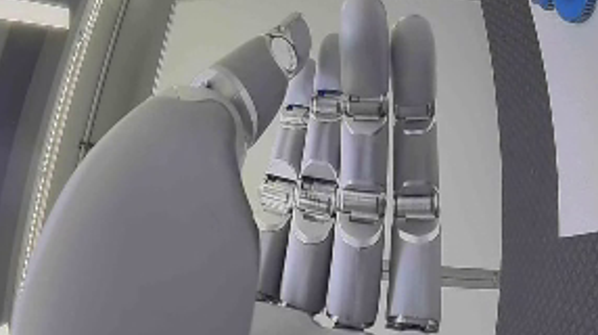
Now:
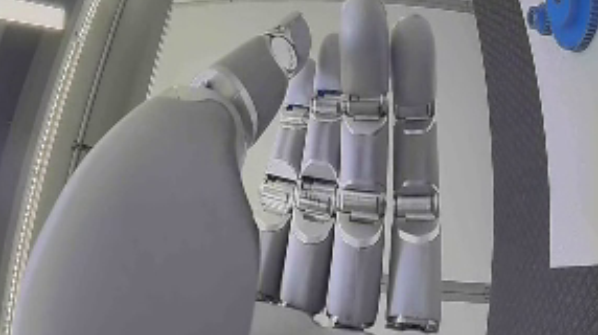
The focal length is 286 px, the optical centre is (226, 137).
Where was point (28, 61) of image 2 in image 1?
[33, 61]
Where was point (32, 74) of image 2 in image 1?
[38, 74]
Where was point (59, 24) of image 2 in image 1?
[64, 23]
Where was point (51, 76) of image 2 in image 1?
[56, 75]
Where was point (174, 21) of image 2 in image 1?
[178, 16]
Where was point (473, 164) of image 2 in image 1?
[479, 150]
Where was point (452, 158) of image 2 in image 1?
[458, 144]
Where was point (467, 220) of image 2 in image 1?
[474, 206]
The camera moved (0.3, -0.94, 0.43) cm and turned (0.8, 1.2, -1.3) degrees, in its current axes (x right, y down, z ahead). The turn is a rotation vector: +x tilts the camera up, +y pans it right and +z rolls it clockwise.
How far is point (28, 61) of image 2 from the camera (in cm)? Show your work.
Same point in image 1: (33, 61)
Lens distortion: too large to triangulate
Estimated depth ≈ 157.0 cm
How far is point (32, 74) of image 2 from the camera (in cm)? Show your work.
Same point in image 1: (38, 74)
Lens distortion: too large to triangulate
Estimated depth ≈ 150.1 cm
